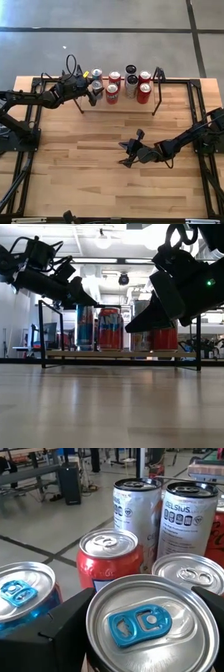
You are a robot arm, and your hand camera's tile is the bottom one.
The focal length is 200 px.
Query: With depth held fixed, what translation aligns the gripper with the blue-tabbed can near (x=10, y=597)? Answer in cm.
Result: left by 7 cm, down by 0 cm
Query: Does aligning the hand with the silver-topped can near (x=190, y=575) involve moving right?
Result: yes
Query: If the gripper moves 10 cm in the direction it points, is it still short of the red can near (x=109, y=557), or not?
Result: no
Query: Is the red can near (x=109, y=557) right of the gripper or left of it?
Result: left
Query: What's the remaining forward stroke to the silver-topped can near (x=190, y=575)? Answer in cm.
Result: around 4 cm
